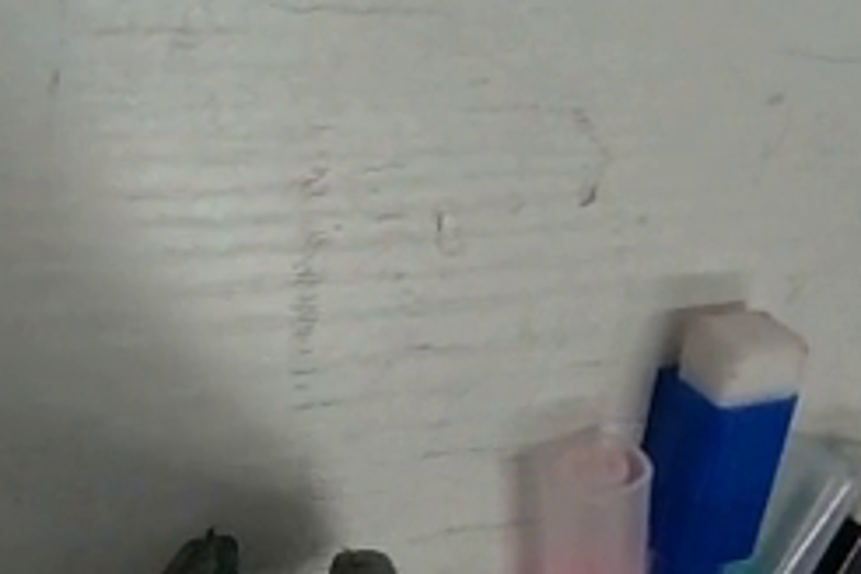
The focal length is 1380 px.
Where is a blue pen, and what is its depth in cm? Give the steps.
Pixel: (722, 411)
Edges: (650, 452), (770, 479)
Size in pixels = sqrt((770 - 650)^2 + (479 - 452)^2) = 123 px
True size ≈ 1.4 cm
Depth = focal length * true size / size in pixels = 1380 * 1.4 / 123 = 15.7 cm
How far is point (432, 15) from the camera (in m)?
0.129
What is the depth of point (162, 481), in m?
0.143
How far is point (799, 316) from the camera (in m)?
0.170
